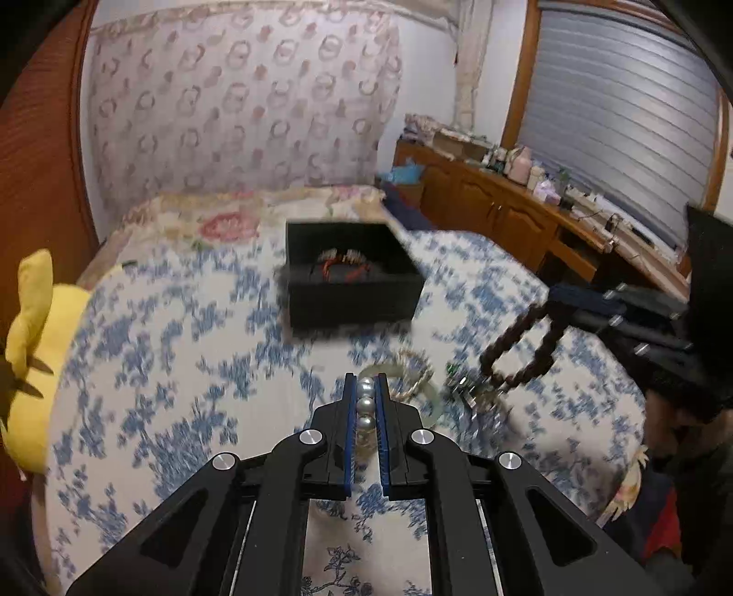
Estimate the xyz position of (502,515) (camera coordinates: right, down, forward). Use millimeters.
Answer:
(35, 53, 53)

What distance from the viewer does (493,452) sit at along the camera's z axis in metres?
0.193

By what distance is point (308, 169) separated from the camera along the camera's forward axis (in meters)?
1.934

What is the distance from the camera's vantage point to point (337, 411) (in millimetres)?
96

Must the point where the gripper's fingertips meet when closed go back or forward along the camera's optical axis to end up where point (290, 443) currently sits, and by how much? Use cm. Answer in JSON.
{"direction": "back", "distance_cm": 5.4}

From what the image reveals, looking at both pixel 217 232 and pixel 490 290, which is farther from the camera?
pixel 217 232

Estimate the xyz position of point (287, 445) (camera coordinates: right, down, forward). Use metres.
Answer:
(-0.024, 0.040, 0.075)

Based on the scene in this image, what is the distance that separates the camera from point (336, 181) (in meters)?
2.082

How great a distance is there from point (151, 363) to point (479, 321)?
14.00 inches

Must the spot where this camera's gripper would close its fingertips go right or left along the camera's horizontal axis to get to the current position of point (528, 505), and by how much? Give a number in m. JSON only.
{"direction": "right", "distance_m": 0.040}

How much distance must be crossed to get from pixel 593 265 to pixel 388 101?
183.9 cm

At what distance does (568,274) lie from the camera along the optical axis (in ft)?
3.788

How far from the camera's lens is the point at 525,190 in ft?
4.363

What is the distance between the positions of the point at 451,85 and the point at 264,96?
5.103 ft

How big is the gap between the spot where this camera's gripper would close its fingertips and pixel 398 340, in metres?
0.150

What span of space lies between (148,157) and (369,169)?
5.681 ft

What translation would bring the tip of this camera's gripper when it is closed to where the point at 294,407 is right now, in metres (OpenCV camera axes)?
(-0.055, 0.039, 0.075)

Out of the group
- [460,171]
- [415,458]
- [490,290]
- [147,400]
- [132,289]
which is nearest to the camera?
[415,458]

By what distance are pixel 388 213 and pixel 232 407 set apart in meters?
1.208

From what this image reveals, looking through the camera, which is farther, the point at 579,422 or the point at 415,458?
the point at 579,422

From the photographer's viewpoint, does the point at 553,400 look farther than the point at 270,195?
No

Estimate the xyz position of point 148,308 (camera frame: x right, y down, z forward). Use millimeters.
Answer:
(-249, -4, 251)

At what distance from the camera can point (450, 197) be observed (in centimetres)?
170.0

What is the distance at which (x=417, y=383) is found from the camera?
0.237 metres

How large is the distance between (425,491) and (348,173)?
2.321 meters

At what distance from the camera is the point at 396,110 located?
1865 millimetres

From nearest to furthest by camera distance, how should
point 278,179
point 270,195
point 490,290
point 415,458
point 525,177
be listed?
point 415,458 → point 490,290 → point 270,195 → point 525,177 → point 278,179
